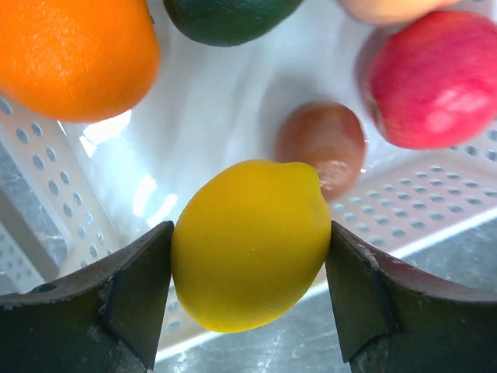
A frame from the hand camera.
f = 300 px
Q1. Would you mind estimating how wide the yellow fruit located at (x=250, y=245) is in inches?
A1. 2.5

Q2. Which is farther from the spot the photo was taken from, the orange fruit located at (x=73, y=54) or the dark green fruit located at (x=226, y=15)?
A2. dark green fruit

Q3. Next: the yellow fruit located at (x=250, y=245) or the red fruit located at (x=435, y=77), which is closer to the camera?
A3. yellow fruit

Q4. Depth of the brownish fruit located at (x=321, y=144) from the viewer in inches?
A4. 7.1

